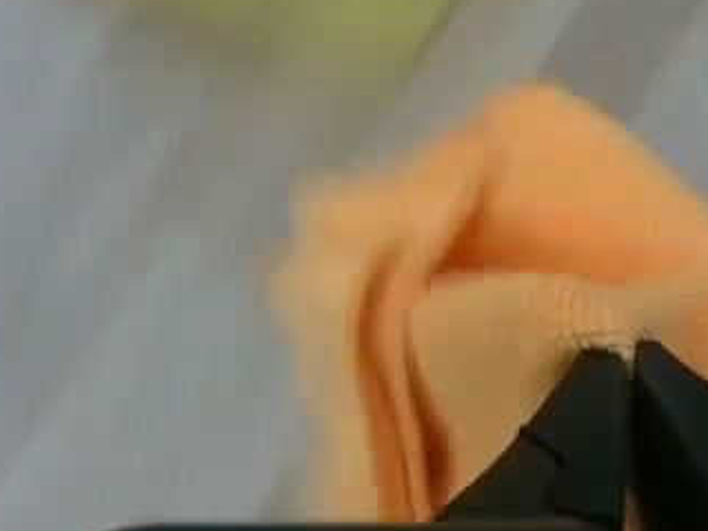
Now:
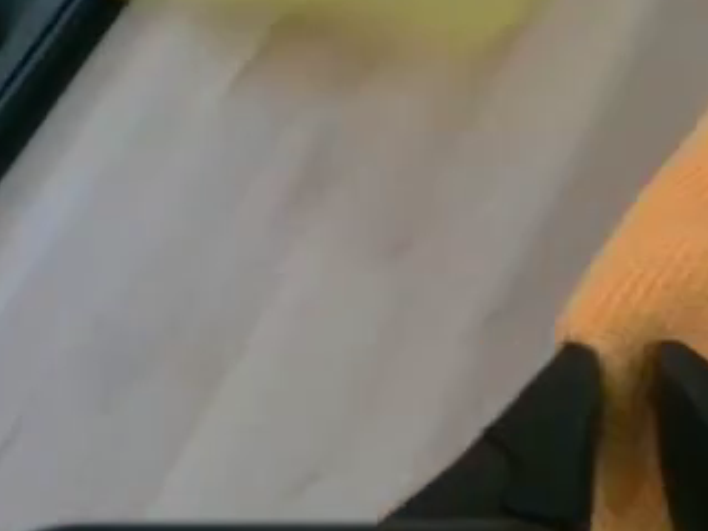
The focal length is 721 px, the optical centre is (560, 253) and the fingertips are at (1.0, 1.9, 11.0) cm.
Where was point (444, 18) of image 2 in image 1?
[339, 41]
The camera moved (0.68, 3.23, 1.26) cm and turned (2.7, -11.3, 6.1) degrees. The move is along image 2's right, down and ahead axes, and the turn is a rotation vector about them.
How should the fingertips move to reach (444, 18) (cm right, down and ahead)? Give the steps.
Match in image 1: (339, 41)
Lens distortion: small
With the camera's turn undone = (339, 41) rotated by (-2.7, 11.3, -6.1) degrees = (471, 101)
Shift in y = 101 − 18 = 83 px
Pixels from centre = 101 − 253 = -152 px
Depth = (focal length × move down − pixels from centre × move ahead) ÷ shift = (721 × 3.23 − (-152) × 1.26) ÷ 83 = (2328.83 − (-191.52)) ÷ 83 = 2520.35 ÷ 83 = 30.4 cm
Right of the camera = (x − centre x) × depth ÷ focal length = (444 − 560) × 30.4 ÷ 721 = -4.9 cm
Down from the camera = (y − centre y) × depth ÷ focal length = (18 − 253) × 30.4 ÷ 721 = -9.9 cm
From the fingertips = (right, down, depth) − fingertips = (-4.9, -9.9, 30.4) − (1.0, 1.9, 11.0) = (-5.9, -11.8, 19.4) cm
Between the fingers? no
